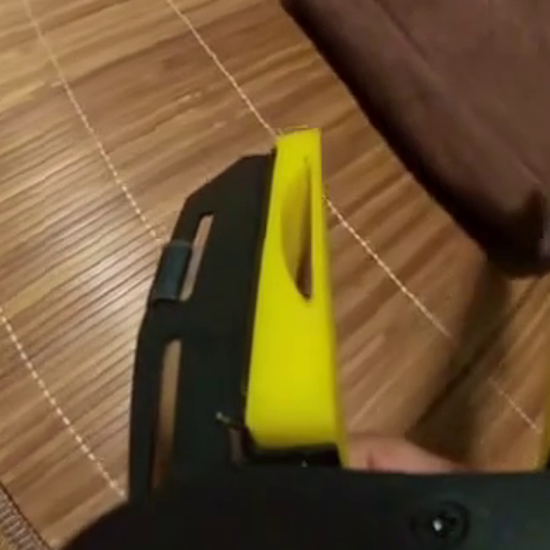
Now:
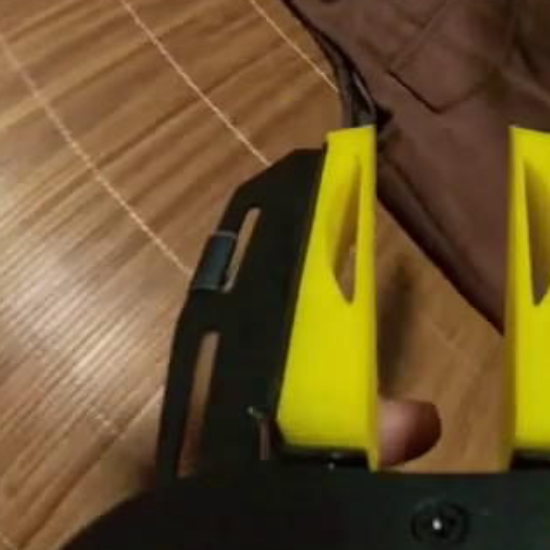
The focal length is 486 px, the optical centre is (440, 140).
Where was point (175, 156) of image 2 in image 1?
[416, 207]
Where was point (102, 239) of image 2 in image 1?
[349, 288]
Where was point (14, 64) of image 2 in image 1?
[244, 105]
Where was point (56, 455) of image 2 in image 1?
hidden
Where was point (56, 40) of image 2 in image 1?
[285, 84]
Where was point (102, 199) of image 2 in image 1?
[348, 248]
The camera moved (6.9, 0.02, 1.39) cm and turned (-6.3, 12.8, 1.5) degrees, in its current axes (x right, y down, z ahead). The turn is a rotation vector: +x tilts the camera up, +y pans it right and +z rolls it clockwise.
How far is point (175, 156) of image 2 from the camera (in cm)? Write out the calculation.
Match in image 1: (416, 207)
Lens distortion: too large to triangulate
Depth ≈ 22.9 cm
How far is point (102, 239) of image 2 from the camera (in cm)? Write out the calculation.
Match in image 1: (349, 288)
Lens distortion: too large to triangulate
Depth ≈ 19.1 cm
